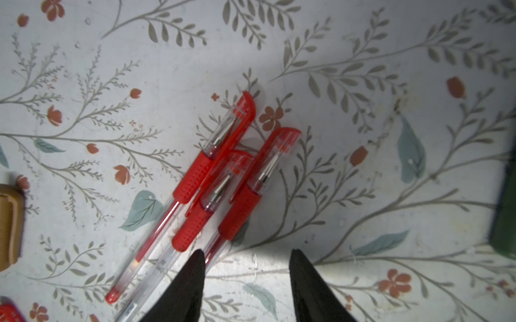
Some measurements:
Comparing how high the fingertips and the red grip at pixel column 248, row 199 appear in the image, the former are lower.
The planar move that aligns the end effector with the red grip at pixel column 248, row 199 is 0.00 metres left and 0.03 metres up.
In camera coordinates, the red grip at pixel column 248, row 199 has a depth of 0.10 metres.
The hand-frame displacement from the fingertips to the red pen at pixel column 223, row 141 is 0.01 metres left, 0.05 metres up and 0.03 metres forward.
